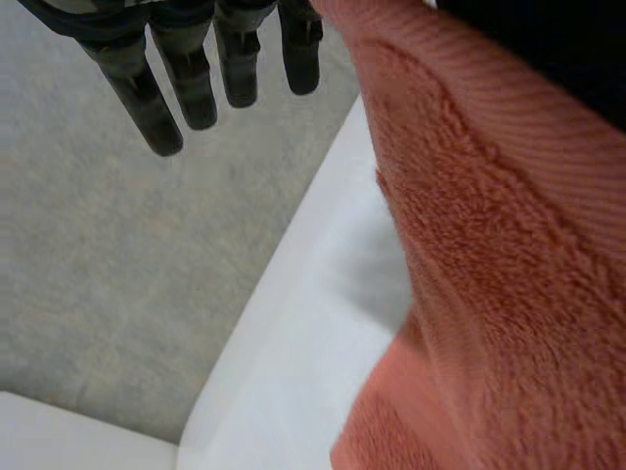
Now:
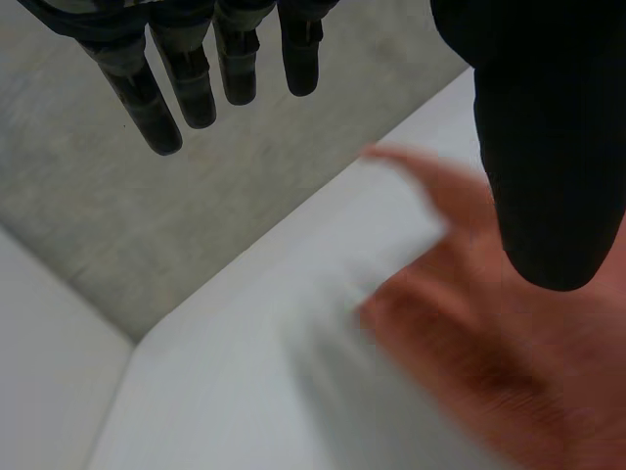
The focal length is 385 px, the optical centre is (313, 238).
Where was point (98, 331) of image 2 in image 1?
[127, 448]
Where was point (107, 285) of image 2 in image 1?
[119, 391]
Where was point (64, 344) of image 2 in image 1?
out of view
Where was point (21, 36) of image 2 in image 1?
out of view
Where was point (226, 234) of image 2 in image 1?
[227, 282]
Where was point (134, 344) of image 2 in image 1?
[175, 445]
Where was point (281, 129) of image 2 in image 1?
[240, 143]
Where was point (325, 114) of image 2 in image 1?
[281, 107]
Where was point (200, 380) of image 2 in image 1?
out of view
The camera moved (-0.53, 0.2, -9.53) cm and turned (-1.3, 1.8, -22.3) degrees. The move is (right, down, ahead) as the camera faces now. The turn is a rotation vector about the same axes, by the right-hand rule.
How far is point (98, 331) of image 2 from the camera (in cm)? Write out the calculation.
In image 1: (127, 448)
Lens distortion: small
With the camera's turn undone = (127, 448) rotated by (1.3, -1.8, 22.3) degrees = (49, 352)
Disparity in x = 49 - 98 = -49 px
Pixels from centre = 49 - 313 = -264 px
Depth = (focal length · move right - pixels from centre · move ahead) / disparity = (385 · (-0.53) - (-264) · (-9.53)) / (-49) = (-204.05 - 2515.92) / (-49) = -2719.97 / (-49) = 55.5 cm
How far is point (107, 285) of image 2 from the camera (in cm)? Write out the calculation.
In image 1: (119, 391)
Lens distortion: small
With the camera's turn undone = (119, 391) rotated by (1.3, -1.8, 22.3) degrees = (62, 296)
Disparity in x = 62 - 107 = -45 px
Pixels from centre = 62 - 313 = -251 px
Depth = (focal length · move right - pixels from centre · move ahead) / disparity = (385 · (-0.53) - (-251) · (-9.53)) / (-45) = (-204.05 - 2392.03) / (-45) = -2596.08 / (-45) = 57.7 cm
